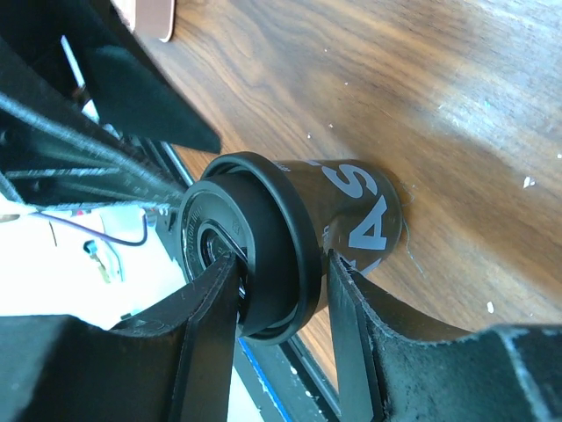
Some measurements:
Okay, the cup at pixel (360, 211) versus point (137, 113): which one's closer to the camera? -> cup at pixel (360, 211)
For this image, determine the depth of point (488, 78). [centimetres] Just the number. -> 15.0
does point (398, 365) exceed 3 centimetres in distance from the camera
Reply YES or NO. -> YES
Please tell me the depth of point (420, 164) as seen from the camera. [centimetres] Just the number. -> 18.4
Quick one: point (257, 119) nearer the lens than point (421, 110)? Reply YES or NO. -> NO
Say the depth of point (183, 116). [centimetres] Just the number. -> 18.5
